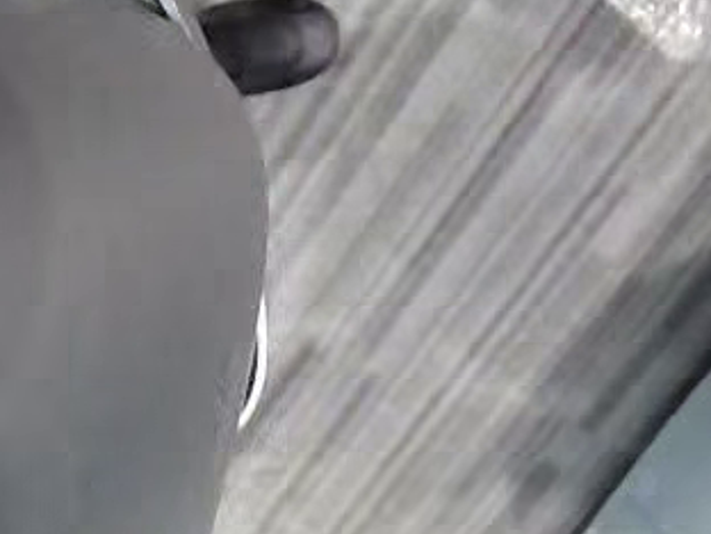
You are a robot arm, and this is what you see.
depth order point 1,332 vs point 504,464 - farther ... point 504,464
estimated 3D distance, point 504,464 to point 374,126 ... 378 mm
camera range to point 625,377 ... 702 mm
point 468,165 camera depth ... 646 mm
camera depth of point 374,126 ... 634 mm
